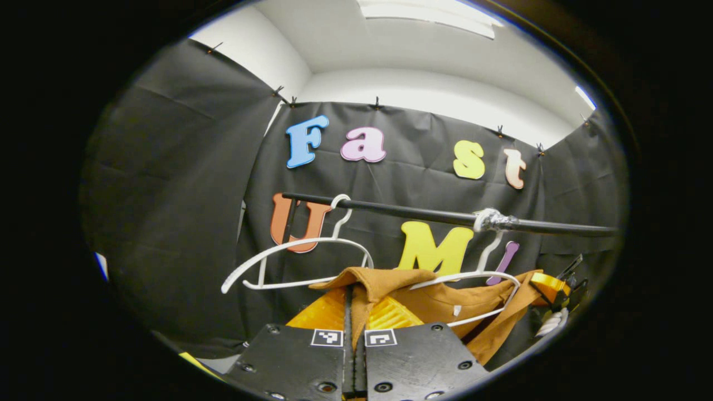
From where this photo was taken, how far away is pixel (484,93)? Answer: 1.154 m
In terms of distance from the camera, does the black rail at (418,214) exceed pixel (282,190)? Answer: No
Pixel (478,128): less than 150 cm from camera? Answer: Yes
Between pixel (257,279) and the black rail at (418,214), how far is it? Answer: 0.915 m
